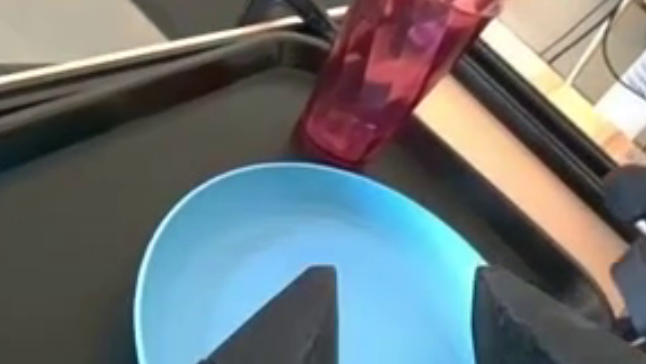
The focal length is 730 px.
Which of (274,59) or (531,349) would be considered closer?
(531,349)

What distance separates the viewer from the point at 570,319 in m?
0.085

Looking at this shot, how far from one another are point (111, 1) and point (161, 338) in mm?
1810

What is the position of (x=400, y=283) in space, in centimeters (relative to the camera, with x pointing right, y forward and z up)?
(5.0, 46.5, -6.4)

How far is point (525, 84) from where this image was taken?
76.0cm

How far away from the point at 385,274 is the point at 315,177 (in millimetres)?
76

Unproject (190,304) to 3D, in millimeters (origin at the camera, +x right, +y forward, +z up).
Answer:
(-69, 388, -64)

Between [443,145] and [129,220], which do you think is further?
[443,145]

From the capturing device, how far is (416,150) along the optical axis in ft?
1.961

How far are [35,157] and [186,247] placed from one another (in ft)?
0.345

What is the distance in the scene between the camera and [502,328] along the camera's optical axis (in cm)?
8.8

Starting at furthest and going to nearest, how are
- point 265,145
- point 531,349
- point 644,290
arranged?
point 265,145
point 644,290
point 531,349

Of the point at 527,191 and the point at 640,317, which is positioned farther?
the point at 527,191

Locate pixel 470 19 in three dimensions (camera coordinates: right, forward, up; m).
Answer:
(0.091, 0.445, 0.100)

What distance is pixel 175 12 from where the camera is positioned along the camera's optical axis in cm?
209.0

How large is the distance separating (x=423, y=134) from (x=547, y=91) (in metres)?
0.258

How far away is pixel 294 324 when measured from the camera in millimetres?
84

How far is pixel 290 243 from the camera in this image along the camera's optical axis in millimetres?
449

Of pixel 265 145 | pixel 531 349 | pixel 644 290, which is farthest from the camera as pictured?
pixel 265 145

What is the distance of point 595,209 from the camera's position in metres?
0.675

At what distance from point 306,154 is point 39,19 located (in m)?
1.518

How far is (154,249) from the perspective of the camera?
0.377 m

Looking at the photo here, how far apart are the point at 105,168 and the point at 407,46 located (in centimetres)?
20.0
